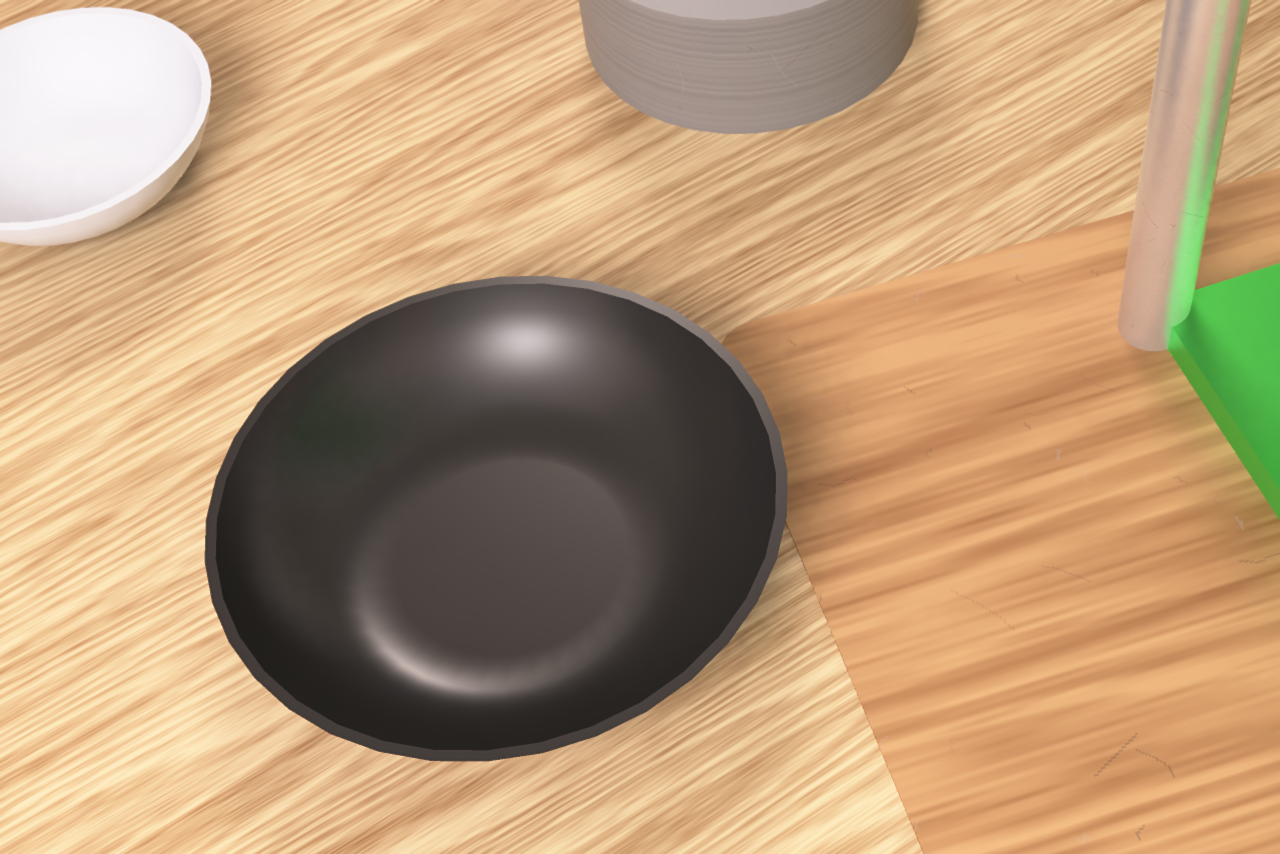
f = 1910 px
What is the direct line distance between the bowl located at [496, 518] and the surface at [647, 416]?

~0.051 m

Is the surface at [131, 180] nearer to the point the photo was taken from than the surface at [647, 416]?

no

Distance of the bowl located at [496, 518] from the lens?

~0.530 m

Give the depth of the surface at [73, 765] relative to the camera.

~0.501 m

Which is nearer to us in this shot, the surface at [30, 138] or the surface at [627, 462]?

the surface at [627, 462]

